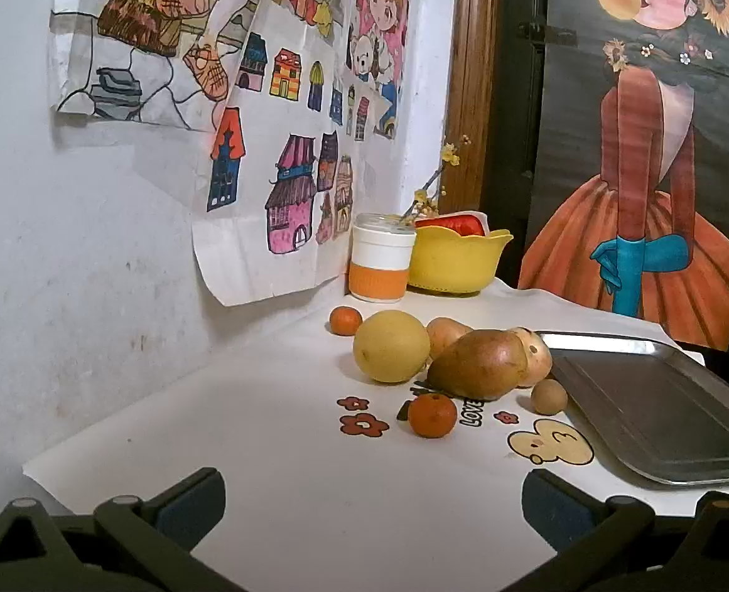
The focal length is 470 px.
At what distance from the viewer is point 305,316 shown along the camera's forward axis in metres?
0.50

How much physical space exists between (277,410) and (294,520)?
10.5cm

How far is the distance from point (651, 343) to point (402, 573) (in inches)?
18.30

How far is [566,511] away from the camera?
100 millimetres

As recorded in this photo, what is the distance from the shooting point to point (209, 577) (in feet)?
0.20

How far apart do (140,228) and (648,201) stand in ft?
3.39

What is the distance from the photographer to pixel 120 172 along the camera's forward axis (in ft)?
0.78

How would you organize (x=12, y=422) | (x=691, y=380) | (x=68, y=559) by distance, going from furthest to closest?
(x=691, y=380) → (x=12, y=422) → (x=68, y=559)

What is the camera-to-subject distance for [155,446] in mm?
223

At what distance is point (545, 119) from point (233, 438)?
97.4 cm

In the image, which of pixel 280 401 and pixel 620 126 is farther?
pixel 620 126

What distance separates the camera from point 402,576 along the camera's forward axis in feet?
0.52

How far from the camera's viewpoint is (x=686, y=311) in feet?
3.05

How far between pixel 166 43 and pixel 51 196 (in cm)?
12.4

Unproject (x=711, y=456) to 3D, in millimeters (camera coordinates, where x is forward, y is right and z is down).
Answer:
(259, 257, 108)

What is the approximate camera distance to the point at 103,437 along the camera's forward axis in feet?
0.71

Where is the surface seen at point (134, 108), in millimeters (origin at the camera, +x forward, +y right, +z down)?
(235, -134, -115)

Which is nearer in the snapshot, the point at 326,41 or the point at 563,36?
the point at 326,41

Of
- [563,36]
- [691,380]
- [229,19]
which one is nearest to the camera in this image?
[229,19]

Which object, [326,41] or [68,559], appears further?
[326,41]

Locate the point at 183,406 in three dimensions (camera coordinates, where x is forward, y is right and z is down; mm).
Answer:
(272, -115, 67)

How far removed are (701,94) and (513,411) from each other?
40.67 inches

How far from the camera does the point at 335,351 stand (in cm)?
41.0
